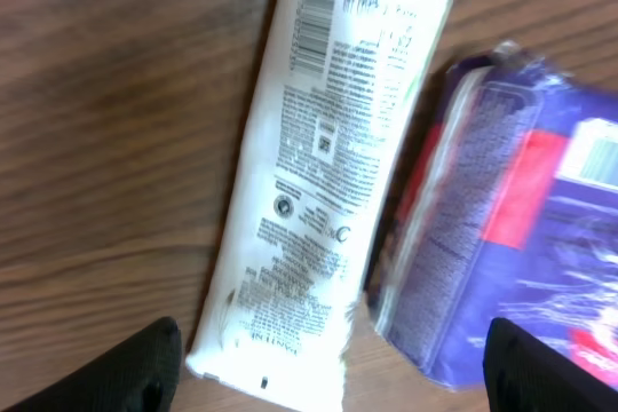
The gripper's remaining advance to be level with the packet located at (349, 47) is 43 millimeters.
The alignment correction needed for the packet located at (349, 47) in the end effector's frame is 7 millimeters right and 67 millimeters up.
